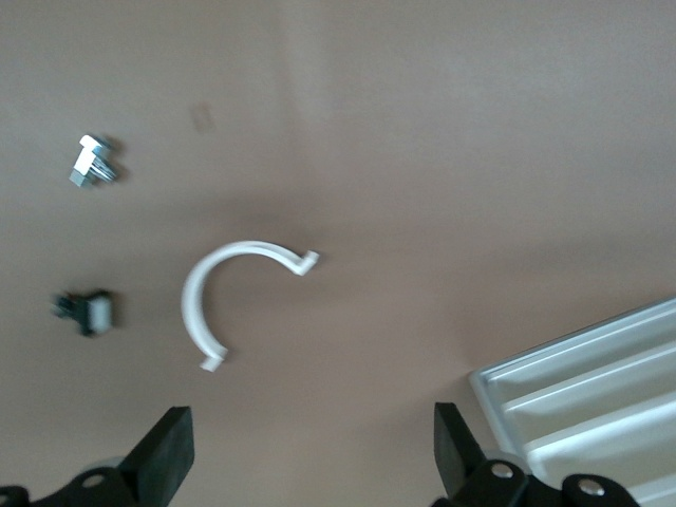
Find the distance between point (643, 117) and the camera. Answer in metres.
About 0.431 metres.
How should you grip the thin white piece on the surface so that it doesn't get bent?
Lightly, across its narrow width.
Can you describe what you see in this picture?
A few small parts, one white, one shiny and one dark, lie on a plain brownish surface, with a ridged pale tray at the lower right and black gripper fingers along the bottom edge.
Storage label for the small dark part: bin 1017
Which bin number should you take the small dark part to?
The small dark part should go to bin 1017.
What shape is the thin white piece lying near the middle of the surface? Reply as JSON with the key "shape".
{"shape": "open arc"}
